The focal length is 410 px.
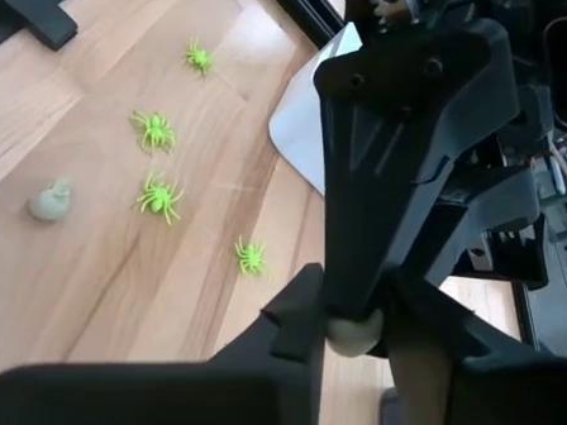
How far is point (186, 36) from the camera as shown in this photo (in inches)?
13.04

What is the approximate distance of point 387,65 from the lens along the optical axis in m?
0.113

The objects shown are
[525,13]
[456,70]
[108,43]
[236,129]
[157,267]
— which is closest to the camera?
[456,70]

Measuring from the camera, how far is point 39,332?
19.3 centimetres

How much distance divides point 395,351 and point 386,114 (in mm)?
66

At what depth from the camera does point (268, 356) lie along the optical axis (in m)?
0.061

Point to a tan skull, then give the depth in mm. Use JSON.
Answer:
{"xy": [52, 203], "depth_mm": 207}

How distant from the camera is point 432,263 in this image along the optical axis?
11.5cm

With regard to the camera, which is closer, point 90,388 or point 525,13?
point 90,388

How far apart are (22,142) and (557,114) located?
24.2cm

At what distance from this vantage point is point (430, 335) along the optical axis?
67mm

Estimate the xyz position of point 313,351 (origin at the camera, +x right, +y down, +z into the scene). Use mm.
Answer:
(5, 22, 65)

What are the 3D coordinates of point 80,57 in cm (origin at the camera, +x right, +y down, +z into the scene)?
(-12.3, -9.4, 25.7)

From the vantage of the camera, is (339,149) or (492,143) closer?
(339,149)

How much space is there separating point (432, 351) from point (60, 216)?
0.660ft

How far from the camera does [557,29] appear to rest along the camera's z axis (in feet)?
0.403

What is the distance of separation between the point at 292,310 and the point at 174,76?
10.63 inches

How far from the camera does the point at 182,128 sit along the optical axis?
0.969 ft
